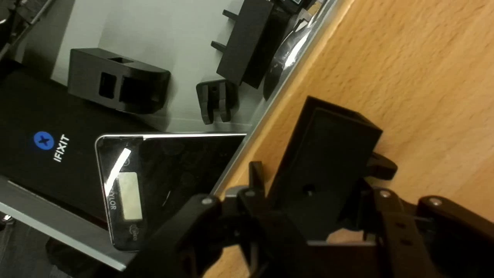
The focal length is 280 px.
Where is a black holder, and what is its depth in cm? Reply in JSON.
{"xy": [119, 81], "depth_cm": 27.2}
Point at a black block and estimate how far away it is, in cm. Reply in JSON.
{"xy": [328, 150], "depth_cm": 13.4}
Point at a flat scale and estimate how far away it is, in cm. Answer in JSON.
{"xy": [170, 185], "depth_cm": 30.8}
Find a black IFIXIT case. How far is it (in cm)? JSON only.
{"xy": [58, 116], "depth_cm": 30.3}
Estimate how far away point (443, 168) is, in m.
0.17
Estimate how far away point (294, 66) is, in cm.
19.0
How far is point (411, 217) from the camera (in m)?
0.10
